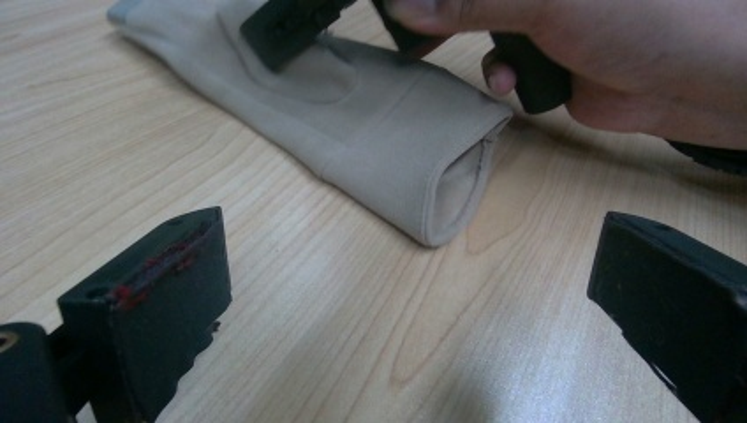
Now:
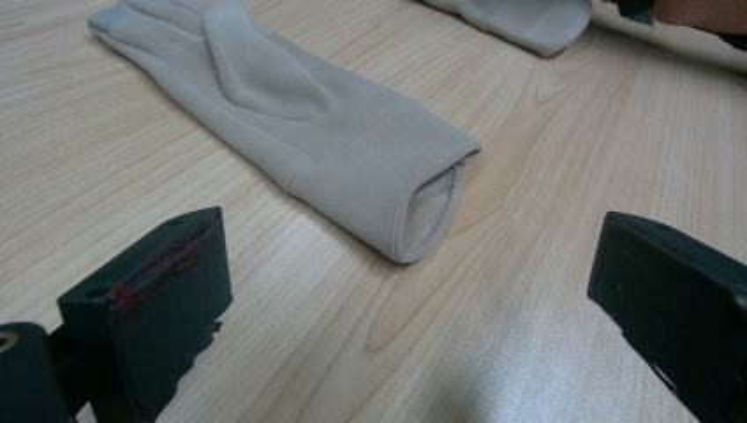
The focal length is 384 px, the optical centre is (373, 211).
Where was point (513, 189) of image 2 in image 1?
[535, 202]
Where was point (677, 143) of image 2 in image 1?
hidden
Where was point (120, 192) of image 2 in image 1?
[126, 215]
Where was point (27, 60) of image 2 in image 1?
[26, 74]
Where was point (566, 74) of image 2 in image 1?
hidden
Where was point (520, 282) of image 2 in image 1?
[549, 304]
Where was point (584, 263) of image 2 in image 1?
hidden
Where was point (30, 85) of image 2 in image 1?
[30, 101]
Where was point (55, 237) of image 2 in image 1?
[59, 265]
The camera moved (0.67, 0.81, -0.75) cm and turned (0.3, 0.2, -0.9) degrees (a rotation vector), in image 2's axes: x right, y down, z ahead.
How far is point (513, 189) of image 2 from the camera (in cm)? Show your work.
Same point in image 1: (535, 202)
Lens distortion: small
With the camera's turn undone = (535, 202) rotated by (-0.3, -0.2, 0.9) degrees = (534, 207)
Disparity in x = 534 - 513 = 21 px
Pixels from centre = 534 - 373 = 161 px
Depth = (focal length × move right - pixels from centre × move ahead) / disparity = (384 × 0.67 - 161 × (-0.75)) / 21 = (257.28 - (-120.75)) / 21 = 378.03 / 21 = 18.0 cm
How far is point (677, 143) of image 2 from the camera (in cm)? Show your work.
Same point in image 1: hidden, so can't triangulate
Depth ≈ 22.3 cm
